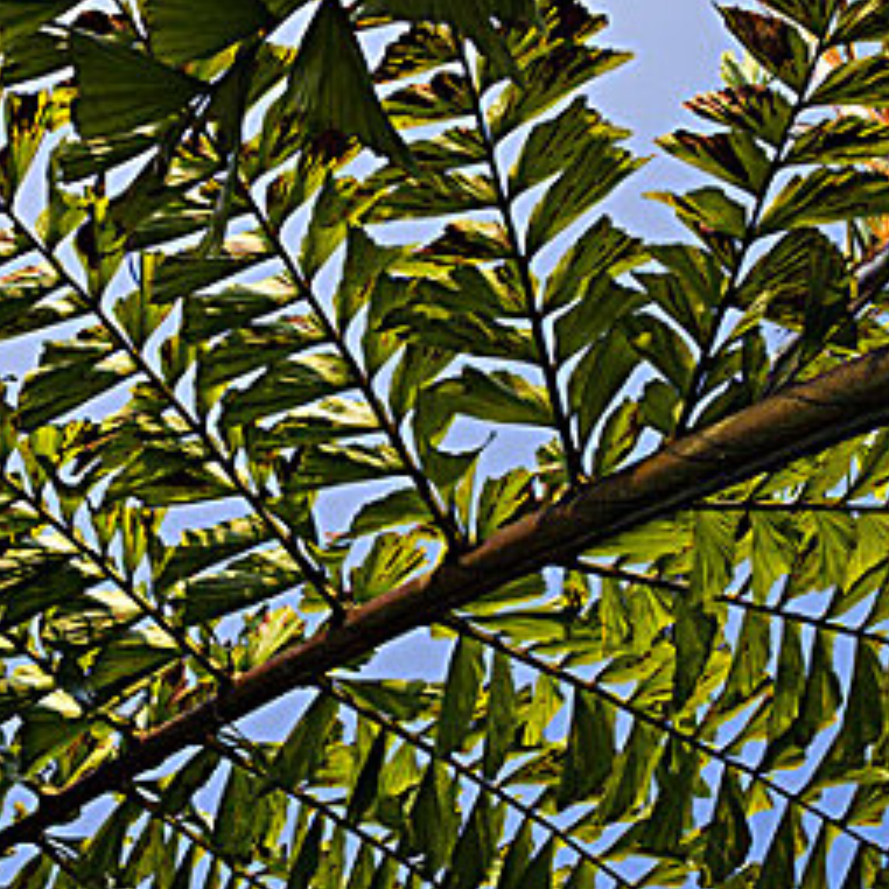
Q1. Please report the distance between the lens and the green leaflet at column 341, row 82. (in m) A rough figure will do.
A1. around 2.48 metres

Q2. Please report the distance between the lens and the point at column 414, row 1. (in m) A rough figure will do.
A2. around 2.30 metres

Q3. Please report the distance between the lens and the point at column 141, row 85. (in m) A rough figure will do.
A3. around 2.66 metres

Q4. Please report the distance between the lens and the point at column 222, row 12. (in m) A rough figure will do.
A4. around 2.48 metres

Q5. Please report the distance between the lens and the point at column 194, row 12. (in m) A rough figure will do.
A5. around 2.50 metres

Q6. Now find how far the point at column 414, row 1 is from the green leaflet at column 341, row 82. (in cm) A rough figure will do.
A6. around 20 centimetres

